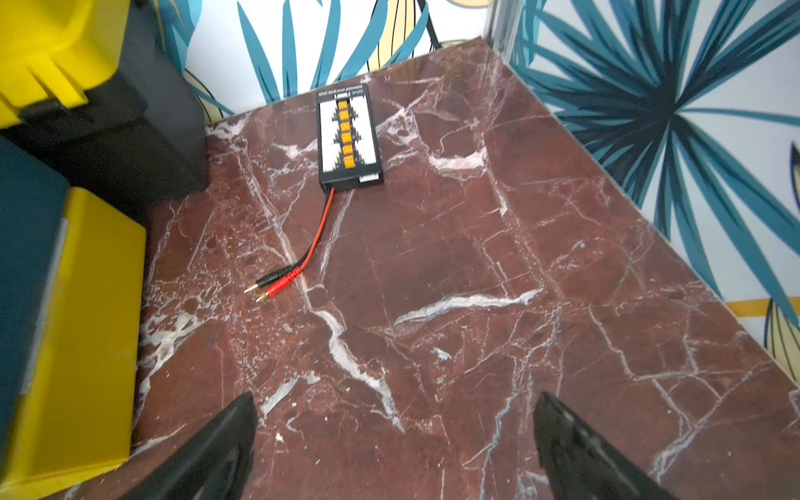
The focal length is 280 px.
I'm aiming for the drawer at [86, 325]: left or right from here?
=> left
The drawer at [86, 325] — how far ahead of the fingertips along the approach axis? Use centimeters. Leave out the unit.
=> 10
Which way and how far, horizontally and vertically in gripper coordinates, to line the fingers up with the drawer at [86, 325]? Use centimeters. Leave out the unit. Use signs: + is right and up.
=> [-23, -5]
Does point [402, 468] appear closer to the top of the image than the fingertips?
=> no
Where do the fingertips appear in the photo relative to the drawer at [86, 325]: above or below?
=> below
